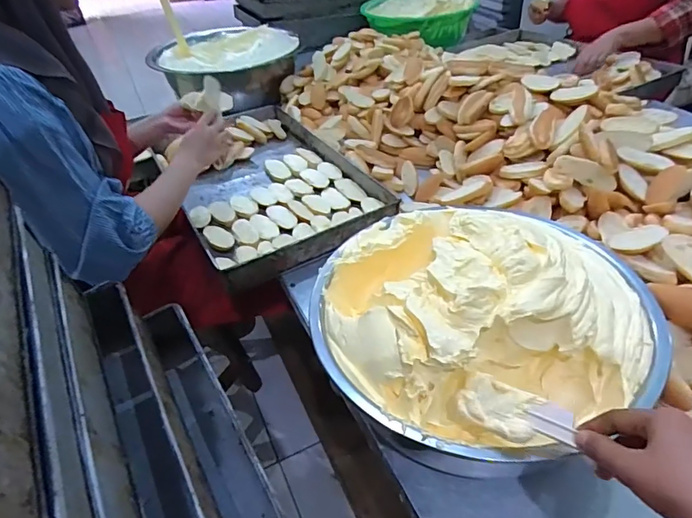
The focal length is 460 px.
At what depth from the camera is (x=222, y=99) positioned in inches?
37.35

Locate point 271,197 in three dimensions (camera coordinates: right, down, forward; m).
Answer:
(-0.160, -0.132, 0.989)

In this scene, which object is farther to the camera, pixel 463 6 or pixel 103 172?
pixel 463 6

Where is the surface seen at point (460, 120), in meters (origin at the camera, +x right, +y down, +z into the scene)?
(0.246, -0.298, 0.998)

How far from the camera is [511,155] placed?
0.901 m

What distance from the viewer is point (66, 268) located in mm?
675

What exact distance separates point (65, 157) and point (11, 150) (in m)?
0.064

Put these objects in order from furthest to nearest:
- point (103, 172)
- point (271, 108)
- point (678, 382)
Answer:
point (271, 108), point (103, 172), point (678, 382)

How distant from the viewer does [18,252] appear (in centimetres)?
31.0

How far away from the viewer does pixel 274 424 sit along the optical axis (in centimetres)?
128.9

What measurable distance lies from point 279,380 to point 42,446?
1.202 m

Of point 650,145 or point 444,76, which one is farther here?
point 444,76

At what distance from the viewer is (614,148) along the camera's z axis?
760 millimetres

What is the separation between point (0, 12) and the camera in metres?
0.600

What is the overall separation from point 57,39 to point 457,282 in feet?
2.060

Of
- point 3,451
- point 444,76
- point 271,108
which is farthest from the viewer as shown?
point 271,108

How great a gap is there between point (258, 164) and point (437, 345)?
803mm

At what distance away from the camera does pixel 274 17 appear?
1.757 metres

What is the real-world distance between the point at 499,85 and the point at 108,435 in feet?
3.363

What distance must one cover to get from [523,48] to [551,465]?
5.183 feet

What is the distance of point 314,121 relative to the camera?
4.087 ft

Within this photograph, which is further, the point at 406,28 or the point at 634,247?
the point at 406,28

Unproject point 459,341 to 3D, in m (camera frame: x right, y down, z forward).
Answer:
(0.110, 0.079, 0.448)
